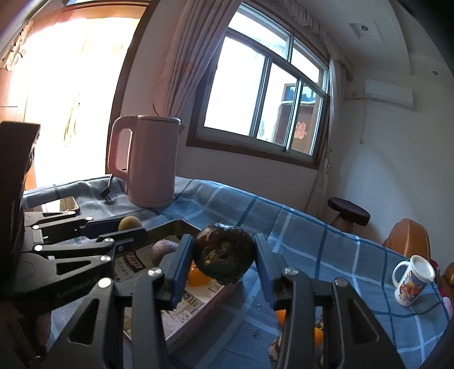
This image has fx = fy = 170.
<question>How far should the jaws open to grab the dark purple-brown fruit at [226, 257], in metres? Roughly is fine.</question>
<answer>Just about 0.04 metres.</answer>
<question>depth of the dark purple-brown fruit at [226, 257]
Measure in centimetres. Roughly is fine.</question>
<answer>Close to 10 centimetres.</answer>
